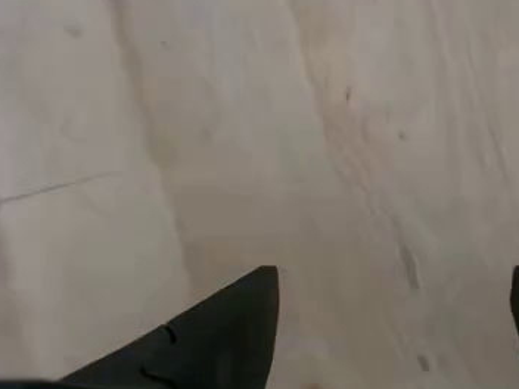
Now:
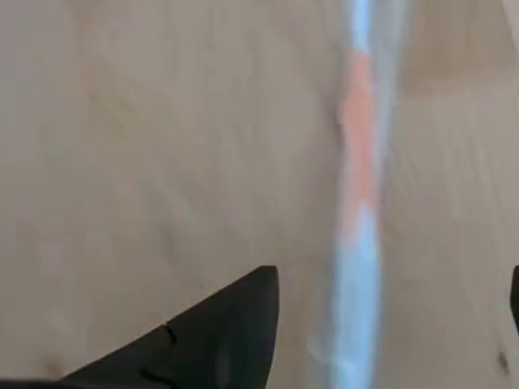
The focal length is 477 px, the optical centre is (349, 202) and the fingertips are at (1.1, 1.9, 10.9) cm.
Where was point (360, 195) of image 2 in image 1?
out of view
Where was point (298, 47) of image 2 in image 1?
out of view
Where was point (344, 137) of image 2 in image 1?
out of view
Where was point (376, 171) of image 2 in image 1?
out of view
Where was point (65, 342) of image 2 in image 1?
[328, 372]
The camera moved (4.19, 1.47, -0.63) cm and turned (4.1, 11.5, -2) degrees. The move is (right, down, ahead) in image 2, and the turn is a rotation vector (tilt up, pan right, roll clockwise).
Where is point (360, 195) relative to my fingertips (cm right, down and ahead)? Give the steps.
Match in image 1: out of view, so can't triangulate
Estimated depth ≈ 15.2 cm
Right of the camera = (x − centre x) × depth / focal length = (360 − 349) × 15.2 / 477 = 0.4 cm
Down from the camera = (y − centre y) × depth / focal length = (195 − 202) × 15.2 / 477 = -0.2 cm
Offset = (right, down, depth) − fingertips = (0.4, -0.2, 15.2) − (1.1, 1.9, 10.9) = (-0.7, -2.1, 4.3) cm
Between the fingers? no
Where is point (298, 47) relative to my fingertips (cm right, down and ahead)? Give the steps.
Match in image 1: out of view, so can't triangulate
Estimated depth ≈ 15.4 cm
Right of the camera = (x − centre x) × depth / focal length = (298 − 349) × 15.4 / 477 = -1.6 cm
Down from the camera = (y − centre y) × depth / focal length = (47 − 202) × 15.4 / 477 = -5.0 cm
Offset = (right, down, depth) − fingertips = (-1.6, -5.0, 15.4) − (1.1, 1.9, 10.9) = (-2.7, -6.9, 4.5) cm
Between the fingers? no
